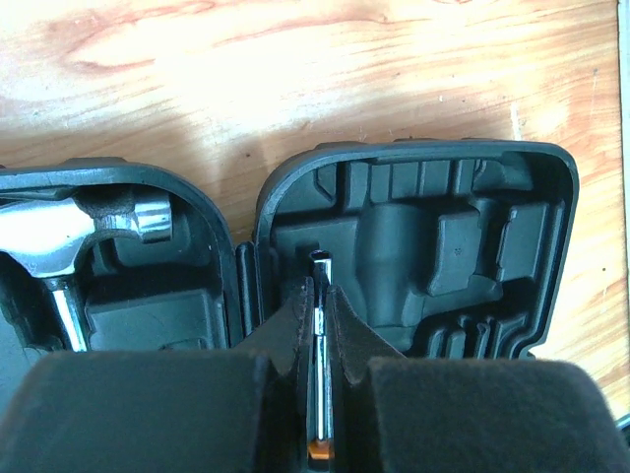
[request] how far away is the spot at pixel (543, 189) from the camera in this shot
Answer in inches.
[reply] 6.4 inches from the camera.
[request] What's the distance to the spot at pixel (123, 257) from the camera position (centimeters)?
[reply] I'd estimate 12.6 centimeters.
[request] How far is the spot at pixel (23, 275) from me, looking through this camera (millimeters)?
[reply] It's 113 millimeters away.
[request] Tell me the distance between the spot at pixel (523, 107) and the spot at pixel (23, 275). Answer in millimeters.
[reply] About 201 millimeters, straight-line.
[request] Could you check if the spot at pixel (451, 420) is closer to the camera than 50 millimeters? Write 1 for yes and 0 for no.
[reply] 1
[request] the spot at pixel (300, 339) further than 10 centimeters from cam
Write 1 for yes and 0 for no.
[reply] 0
